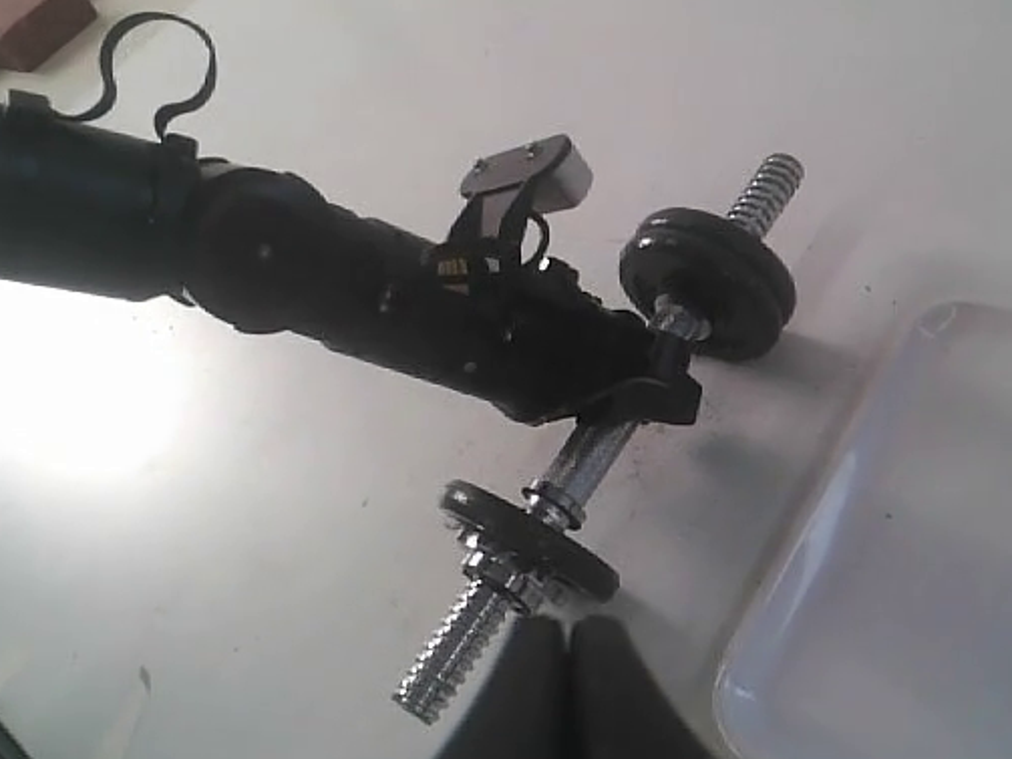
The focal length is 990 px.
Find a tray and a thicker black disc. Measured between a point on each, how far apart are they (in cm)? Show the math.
Tray: pixel (992, 576), depth ≈ 41.6 cm
Thicker black disc: pixel (711, 284), depth ≈ 46.4 cm
Gap across the image ≈ 16.9 cm
Depth gap = 46.4 - 41.6 = 4.8 cm
Straight-line distance = √(gap across the image² + depth gap²) = √(16.9² + 4.8²) = 17.6 cm
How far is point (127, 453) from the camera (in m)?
0.66
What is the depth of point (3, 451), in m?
0.70
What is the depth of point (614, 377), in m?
0.43
